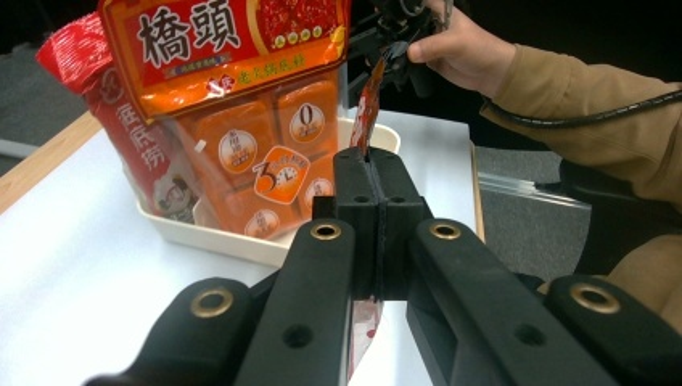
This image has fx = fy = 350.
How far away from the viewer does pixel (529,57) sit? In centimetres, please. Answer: Approximately 39.7 centimetres.
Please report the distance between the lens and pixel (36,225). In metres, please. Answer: Somewhere near 0.365 metres.
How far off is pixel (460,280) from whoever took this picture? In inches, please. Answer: Looks like 2.5 inches.
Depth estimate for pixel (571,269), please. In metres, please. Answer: Close to 1.175 metres.
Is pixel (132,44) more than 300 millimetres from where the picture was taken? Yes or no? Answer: no
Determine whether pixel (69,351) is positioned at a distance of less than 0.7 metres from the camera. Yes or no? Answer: yes
